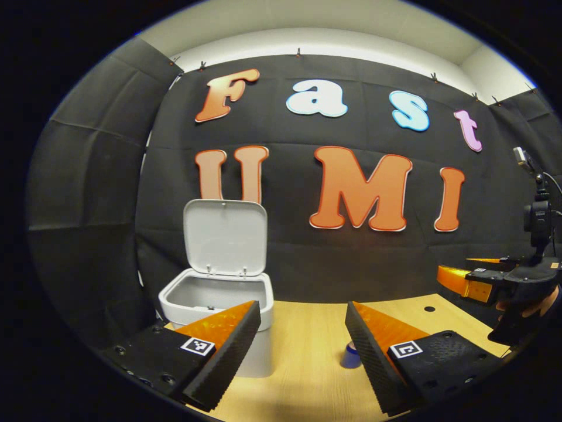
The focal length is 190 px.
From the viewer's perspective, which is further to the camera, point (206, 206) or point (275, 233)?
point (275, 233)

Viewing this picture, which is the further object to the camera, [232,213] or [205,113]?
[205,113]

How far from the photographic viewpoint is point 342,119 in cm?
62.5

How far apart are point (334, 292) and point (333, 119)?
32.48 inches

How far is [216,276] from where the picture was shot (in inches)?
18.85

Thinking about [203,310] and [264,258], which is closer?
[203,310]

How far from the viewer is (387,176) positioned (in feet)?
1.957

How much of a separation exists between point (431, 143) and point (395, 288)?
2.477ft

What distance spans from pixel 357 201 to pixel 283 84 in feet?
2.227

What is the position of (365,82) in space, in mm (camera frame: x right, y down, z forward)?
(350, -664, 589)

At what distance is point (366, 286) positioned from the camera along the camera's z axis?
69.7 centimetres

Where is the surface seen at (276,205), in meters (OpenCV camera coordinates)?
(-0.017, -0.024, 0.714)

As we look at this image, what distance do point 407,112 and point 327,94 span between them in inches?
14.07

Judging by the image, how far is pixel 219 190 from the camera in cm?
75.4

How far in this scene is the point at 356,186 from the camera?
63.0cm

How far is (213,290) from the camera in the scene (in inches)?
19.20

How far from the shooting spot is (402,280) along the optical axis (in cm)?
65.9
